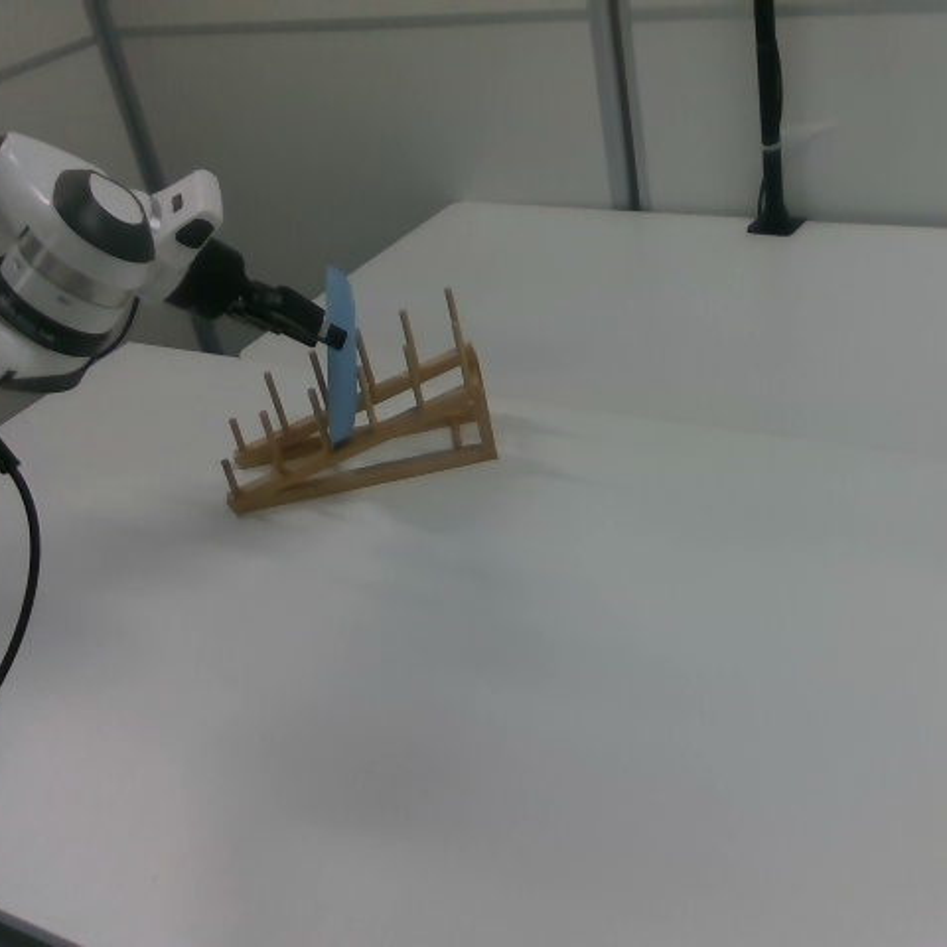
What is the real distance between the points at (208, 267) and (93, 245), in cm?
16.7
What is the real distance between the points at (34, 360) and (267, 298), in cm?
23.3
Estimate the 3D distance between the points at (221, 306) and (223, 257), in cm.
4.6
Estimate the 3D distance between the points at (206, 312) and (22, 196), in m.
0.206
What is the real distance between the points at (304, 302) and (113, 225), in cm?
22.5
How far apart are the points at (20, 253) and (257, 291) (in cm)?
23.2
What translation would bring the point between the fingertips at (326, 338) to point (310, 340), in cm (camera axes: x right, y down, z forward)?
-2.0, 0.0, 1.5
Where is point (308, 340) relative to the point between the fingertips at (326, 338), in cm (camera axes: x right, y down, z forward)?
-2.2, 0.1, 1.3
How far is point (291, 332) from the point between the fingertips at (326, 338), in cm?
3.7
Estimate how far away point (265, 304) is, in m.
1.153
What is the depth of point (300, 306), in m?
1.156
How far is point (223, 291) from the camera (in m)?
1.127
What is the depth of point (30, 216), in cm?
96.4
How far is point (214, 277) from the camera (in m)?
1.118
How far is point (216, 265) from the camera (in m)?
1.119
